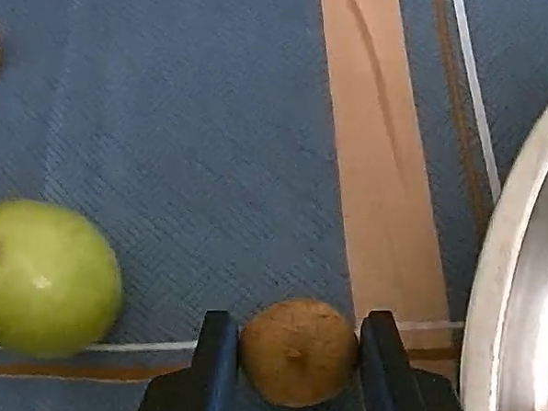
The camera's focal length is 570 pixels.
> If a scanner read this picture from top to bottom, which of the green fruit at (37, 271) or the brown rough-skinned round fruit at (297, 349) would get scanned last? Answer in JSON.
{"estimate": "the brown rough-skinned round fruit"}
> If the brown rough-skinned round fruit at (297, 349) and the green fruit at (37, 271) are sorted by x with reverse=False, which ends up last, the green fruit at (37, 271) or the brown rough-skinned round fruit at (297, 349)? Answer in JSON.
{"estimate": "the brown rough-skinned round fruit"}
> Turning the picture 90 degrees anticlockwise into portrait, which half would hold the green fruit at (37, 271), the bottom or top? Answer in JSON.
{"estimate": "bottom"}
